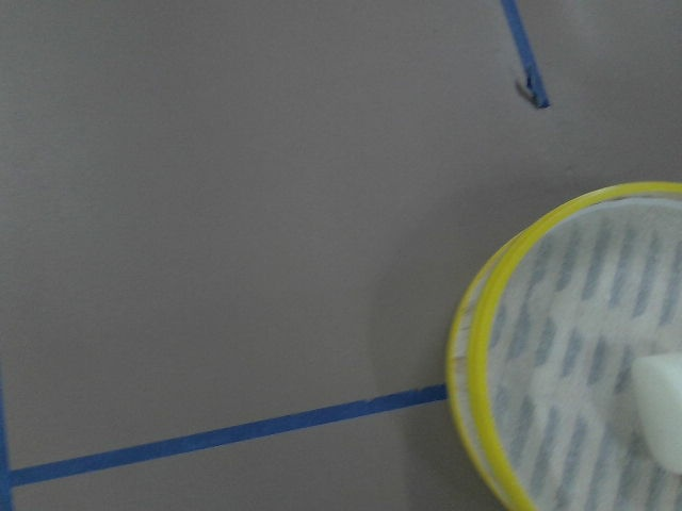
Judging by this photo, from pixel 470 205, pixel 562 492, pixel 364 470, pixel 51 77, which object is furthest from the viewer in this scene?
pixel 51 77

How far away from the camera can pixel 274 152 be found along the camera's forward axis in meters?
0.340

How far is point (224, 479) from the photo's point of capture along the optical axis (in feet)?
0.989

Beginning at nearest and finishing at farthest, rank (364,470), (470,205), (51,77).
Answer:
(364,470), (470,205), (51,77)

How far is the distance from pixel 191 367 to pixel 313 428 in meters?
0.086

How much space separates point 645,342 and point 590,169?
118 mm

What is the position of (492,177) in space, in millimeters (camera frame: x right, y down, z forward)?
(101, -54, 332)

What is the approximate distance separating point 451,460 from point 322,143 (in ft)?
0.725

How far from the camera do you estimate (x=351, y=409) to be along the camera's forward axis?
0.308 metres

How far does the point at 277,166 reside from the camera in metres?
0.338

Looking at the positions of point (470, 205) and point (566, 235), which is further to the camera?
point (470, 205)

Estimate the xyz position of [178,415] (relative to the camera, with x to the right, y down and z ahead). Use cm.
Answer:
(-10.2, 9.8, 30.9)

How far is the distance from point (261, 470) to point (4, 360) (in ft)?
0.590

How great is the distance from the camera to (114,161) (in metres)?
0.340

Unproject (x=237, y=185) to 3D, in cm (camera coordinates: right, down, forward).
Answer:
(-7.1, -4.9, 33.6)

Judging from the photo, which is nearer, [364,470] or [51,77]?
[364,470]

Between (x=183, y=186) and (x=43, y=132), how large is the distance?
109 mm

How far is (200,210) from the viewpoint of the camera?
333 millimetres

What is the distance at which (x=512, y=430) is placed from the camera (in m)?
0.274

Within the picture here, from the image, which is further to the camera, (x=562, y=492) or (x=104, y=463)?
(x=104, y=463)

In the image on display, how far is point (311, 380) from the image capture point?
1.023ft

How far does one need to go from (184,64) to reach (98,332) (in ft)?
0.640

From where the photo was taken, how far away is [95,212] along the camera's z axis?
0.334m
